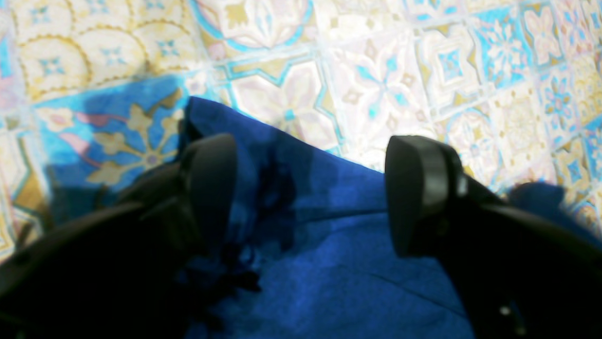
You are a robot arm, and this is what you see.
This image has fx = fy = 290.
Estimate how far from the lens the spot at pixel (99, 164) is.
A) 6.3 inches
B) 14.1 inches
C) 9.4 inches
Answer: A
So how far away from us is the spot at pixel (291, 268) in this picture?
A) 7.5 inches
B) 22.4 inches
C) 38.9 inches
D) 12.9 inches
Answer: A
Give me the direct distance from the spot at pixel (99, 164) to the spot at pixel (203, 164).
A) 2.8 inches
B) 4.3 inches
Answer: B
